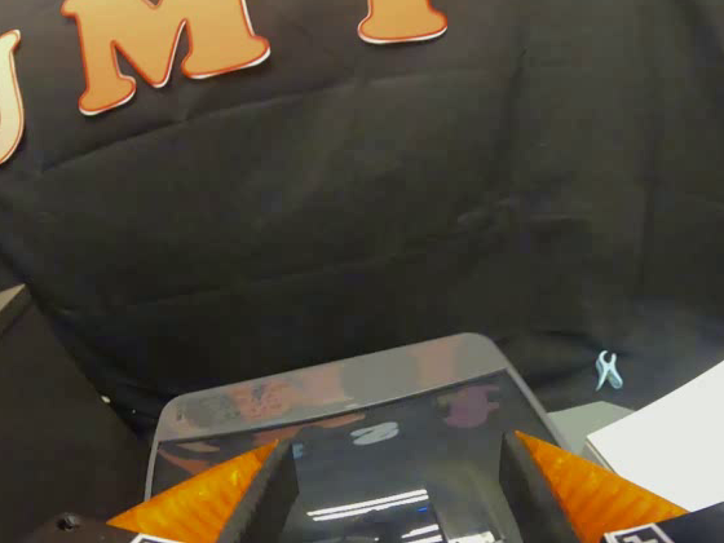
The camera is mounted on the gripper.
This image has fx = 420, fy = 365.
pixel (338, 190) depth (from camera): 74 cm
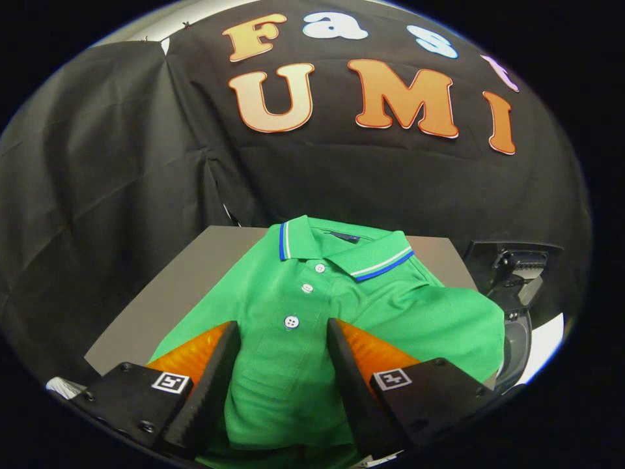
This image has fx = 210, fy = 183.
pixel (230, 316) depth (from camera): 15 cm
